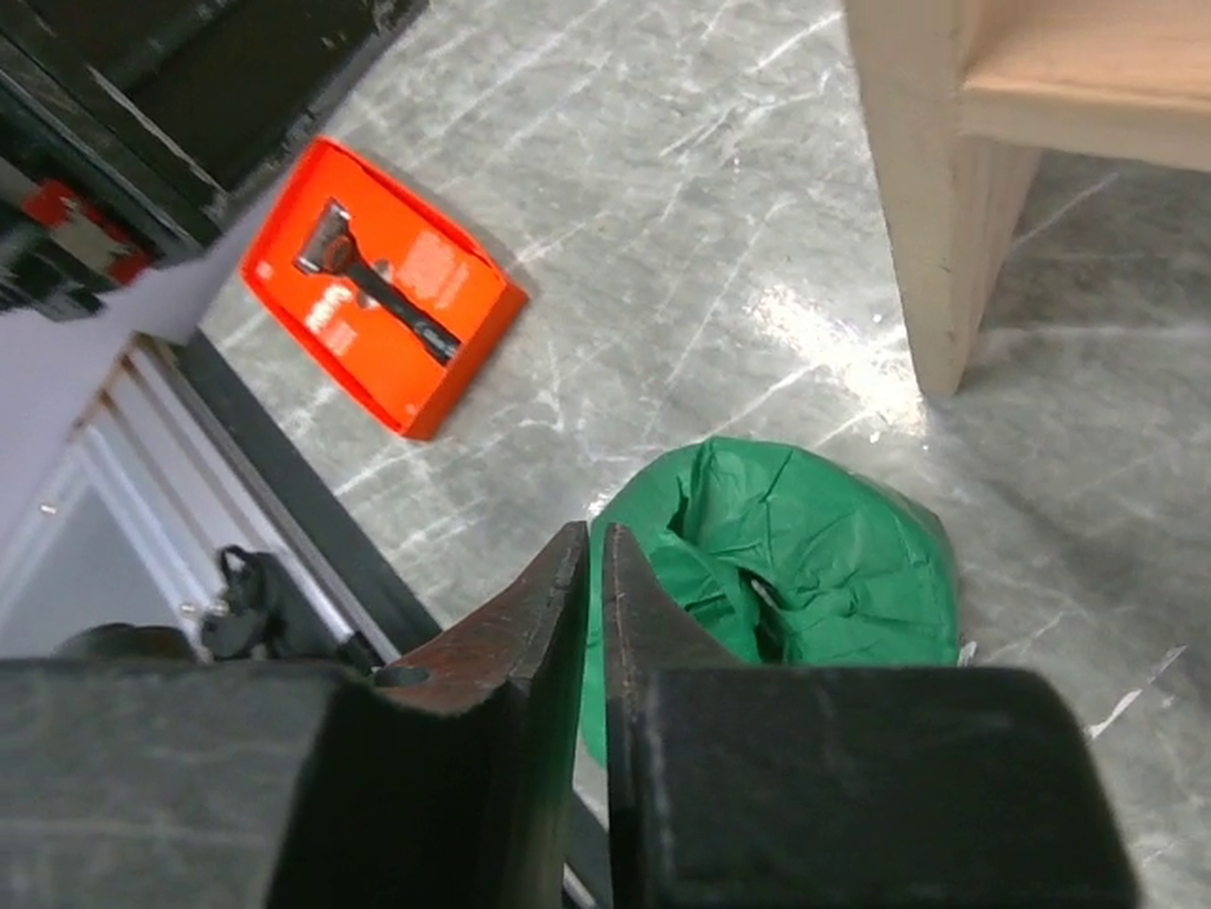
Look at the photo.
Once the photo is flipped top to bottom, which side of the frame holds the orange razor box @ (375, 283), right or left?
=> Left.
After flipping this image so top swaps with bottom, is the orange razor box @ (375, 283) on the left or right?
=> Left.
